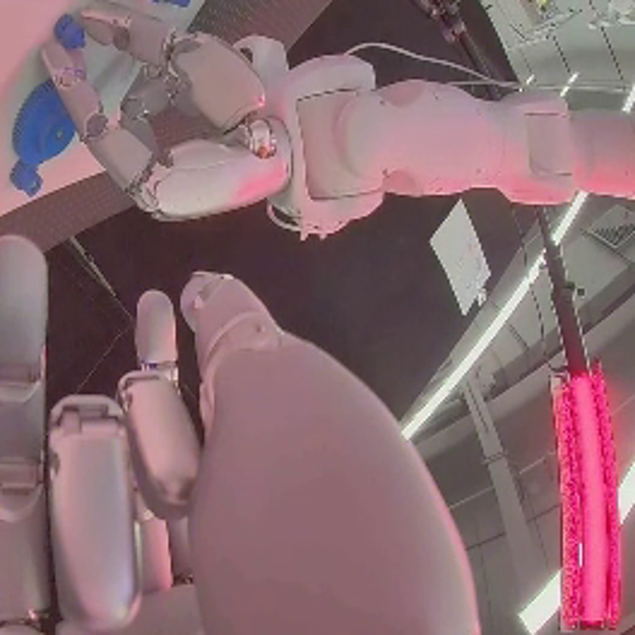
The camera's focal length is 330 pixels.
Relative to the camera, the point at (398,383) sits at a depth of 1.22 meters.
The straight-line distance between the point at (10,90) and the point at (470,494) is 2.70 meters.
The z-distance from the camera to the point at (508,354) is 2.74 meters.
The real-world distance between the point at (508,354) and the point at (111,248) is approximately 3.03 meters.
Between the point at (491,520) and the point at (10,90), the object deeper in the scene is the point at (491,520).
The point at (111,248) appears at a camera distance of 0.86 meters.
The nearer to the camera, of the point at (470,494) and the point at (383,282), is the point at (383,282).
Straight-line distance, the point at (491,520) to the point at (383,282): 1.78 meters.
